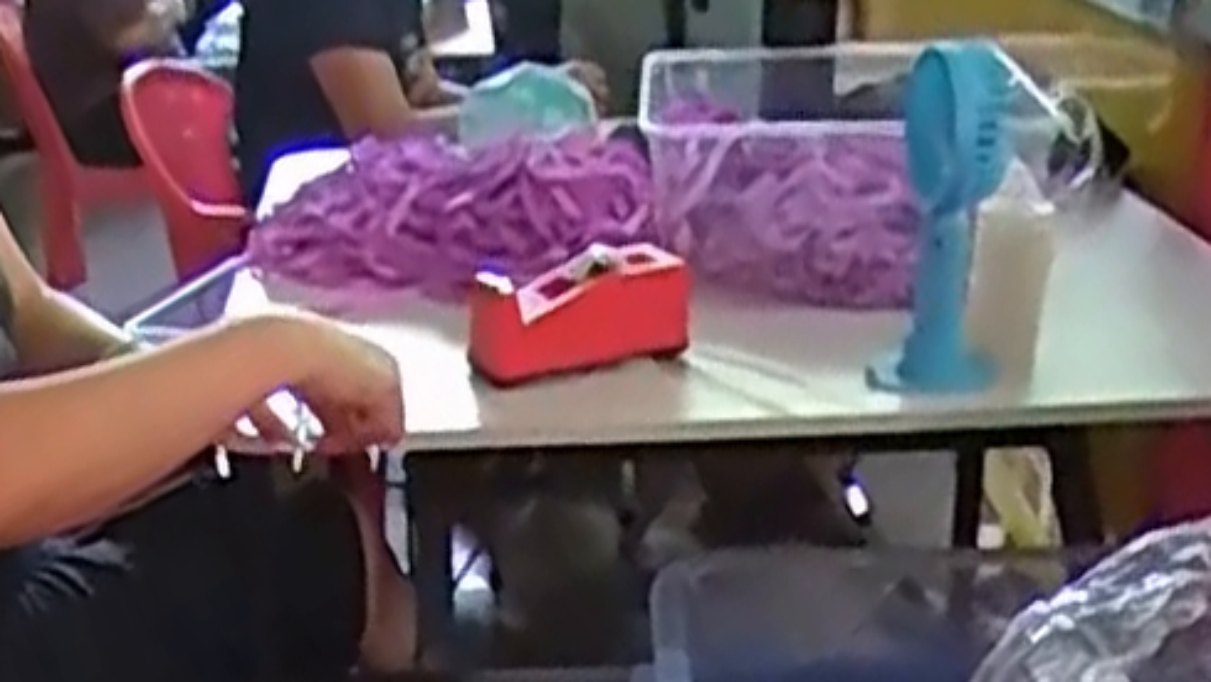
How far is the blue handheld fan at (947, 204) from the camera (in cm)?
113.8
